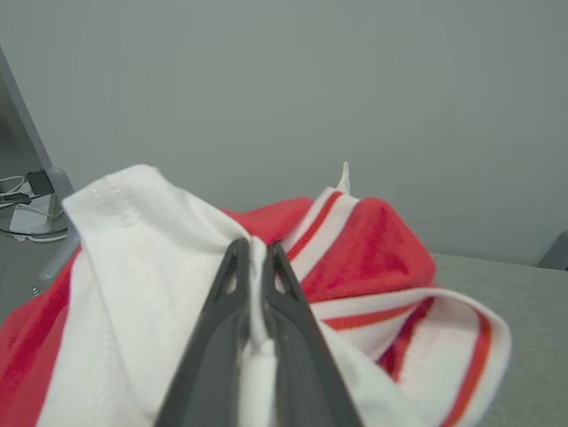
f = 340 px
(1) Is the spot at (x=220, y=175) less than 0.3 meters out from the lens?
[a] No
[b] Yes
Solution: [a] No
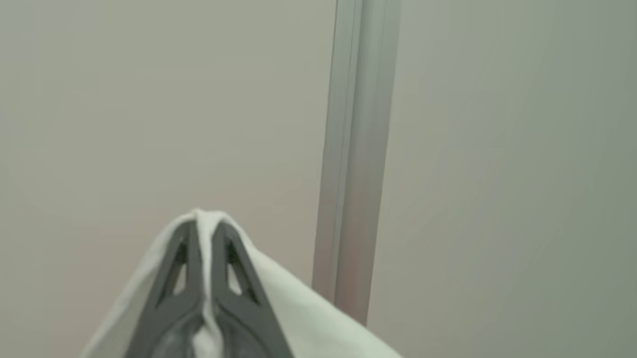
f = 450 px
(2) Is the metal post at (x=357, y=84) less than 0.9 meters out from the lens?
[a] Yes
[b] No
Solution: [a] Yes
